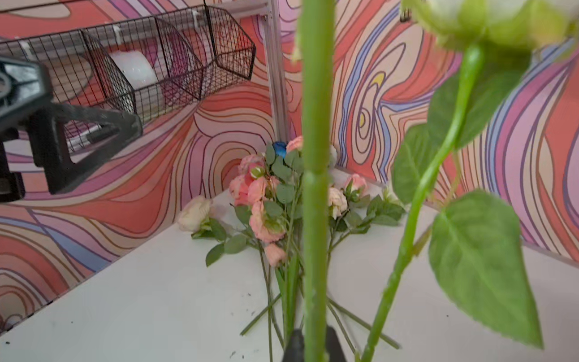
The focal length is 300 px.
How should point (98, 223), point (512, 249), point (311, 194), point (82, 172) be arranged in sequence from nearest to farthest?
point (311, 194)
point (512, 249)
point (82, 172)
point (98, 223)

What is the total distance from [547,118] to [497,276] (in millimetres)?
554

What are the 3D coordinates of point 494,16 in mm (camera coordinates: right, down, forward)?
(62, -46, 84)

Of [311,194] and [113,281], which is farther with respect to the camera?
[113,281]

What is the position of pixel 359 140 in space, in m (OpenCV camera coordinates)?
(0.185, -0.101, 0.777)

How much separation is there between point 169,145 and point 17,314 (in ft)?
1.270

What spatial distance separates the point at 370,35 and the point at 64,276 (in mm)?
767

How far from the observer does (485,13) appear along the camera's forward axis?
86mm

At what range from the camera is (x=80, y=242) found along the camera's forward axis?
2.042 ft

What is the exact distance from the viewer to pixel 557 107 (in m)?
0.460

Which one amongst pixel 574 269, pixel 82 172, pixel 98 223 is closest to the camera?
pixel 82 172

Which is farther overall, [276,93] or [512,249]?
[276,93]

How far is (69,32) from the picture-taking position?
19.15 inches

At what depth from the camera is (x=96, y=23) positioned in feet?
1.704

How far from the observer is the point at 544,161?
503 millimetres

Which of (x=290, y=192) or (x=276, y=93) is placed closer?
(x=290, y=192)

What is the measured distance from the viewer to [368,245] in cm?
58.9

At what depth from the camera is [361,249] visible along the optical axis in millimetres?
583

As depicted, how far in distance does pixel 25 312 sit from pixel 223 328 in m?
0.392

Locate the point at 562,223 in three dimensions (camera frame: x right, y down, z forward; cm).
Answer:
(50.5, 7.3, 52.0)

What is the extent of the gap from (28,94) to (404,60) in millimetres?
622

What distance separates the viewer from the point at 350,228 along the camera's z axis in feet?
2.060

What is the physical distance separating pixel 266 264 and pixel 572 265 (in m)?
0.552
